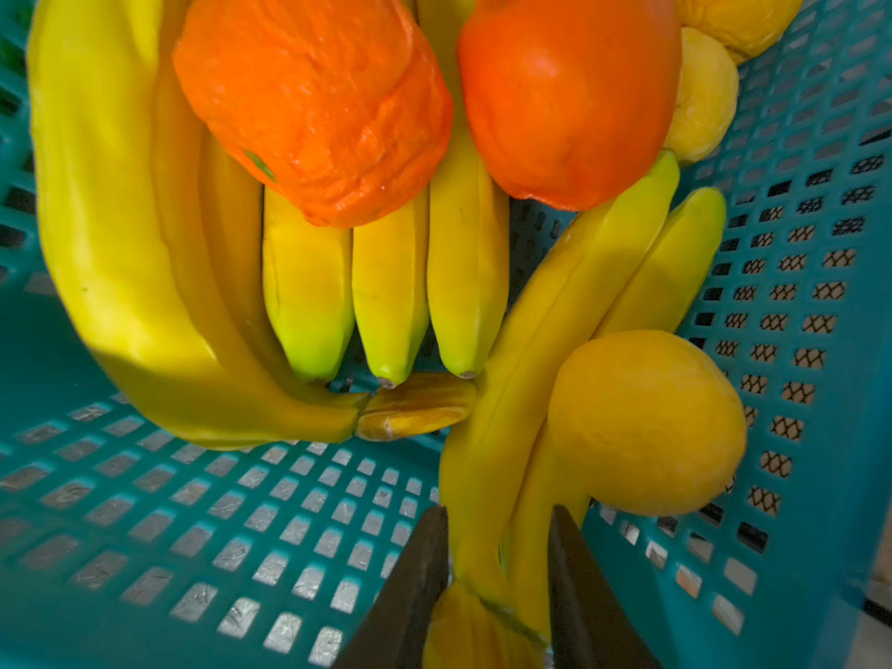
[request] Compared with the right side of the image, does the left side show less or more of the round yellow fruit near column 646, row 419?
(A) more
(B) less
[reply] (B)
[request] After mirroring the image left-to-right, is the round yellow fruit near column 646, row 419 on the right or left side?
(A) left
(B) right
[reply] (A)
[request] If the teal plastic basket near column 156, row 551 were pushed sideways toward the image's middle, would it go left or right?
(A) right
(B) left
[reply] (A)
